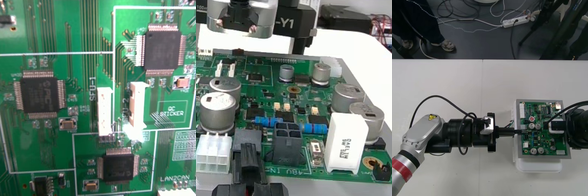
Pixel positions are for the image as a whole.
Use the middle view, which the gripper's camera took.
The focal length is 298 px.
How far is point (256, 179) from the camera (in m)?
0.108
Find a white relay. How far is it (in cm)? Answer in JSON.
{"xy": [342, 143], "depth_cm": 12.4}
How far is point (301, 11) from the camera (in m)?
0.239
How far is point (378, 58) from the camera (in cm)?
70.5
